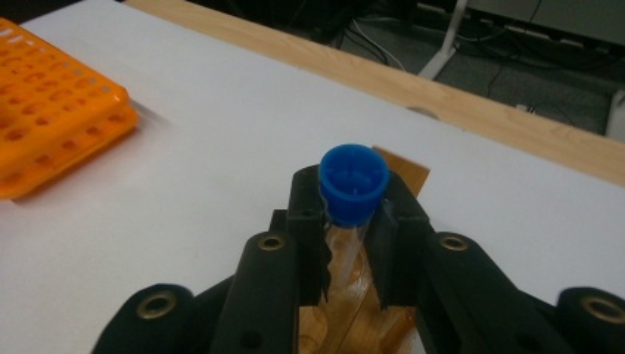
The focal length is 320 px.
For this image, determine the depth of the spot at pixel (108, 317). 20.4 cm
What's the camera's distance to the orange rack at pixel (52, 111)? 26.2 cm
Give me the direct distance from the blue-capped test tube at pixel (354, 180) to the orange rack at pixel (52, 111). 29.1 cm
